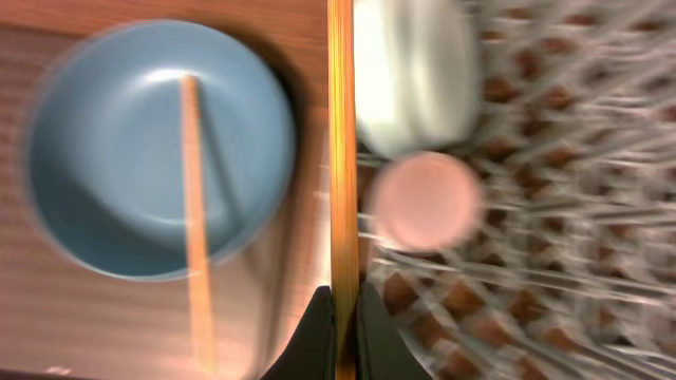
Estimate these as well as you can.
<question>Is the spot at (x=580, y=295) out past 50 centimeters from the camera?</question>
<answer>No.</answer>
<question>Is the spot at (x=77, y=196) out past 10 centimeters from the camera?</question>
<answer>Yes.</answer>
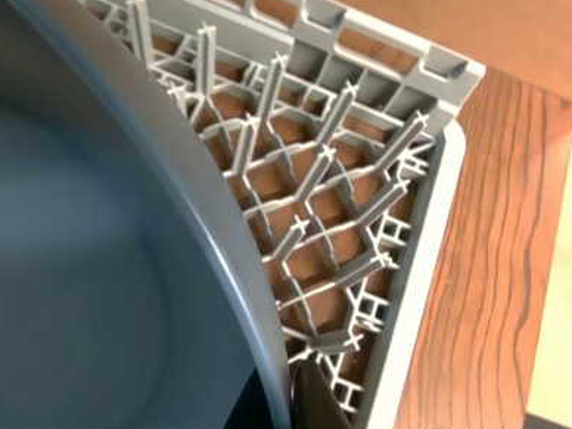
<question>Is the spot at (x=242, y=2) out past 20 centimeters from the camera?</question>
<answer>Yes.</answer>
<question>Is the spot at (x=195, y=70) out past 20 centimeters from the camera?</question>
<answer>Yes.</answer>
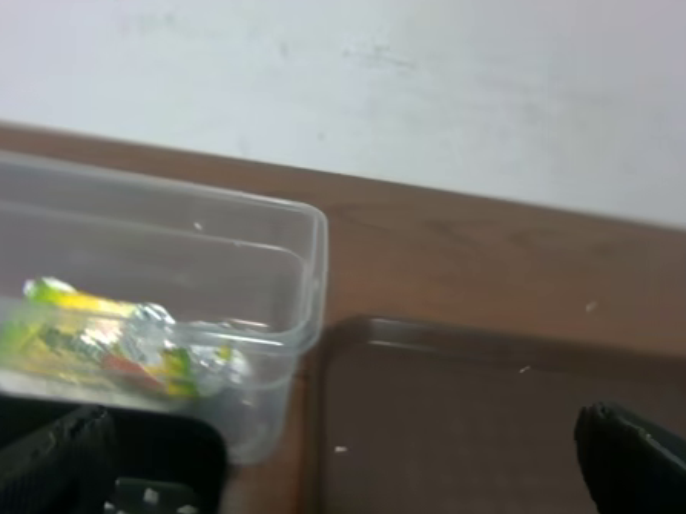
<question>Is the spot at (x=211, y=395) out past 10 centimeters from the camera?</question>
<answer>Yes.</answer>
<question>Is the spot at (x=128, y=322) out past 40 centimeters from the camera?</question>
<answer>No.</answer>
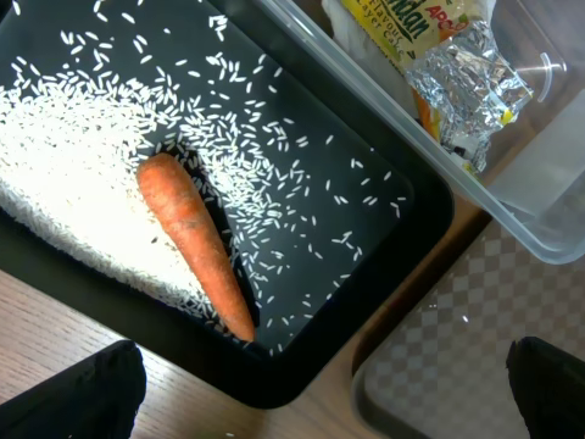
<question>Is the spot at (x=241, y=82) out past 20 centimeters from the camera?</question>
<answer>Yes.</answer>
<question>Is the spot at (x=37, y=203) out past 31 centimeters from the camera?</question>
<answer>No.</answer>
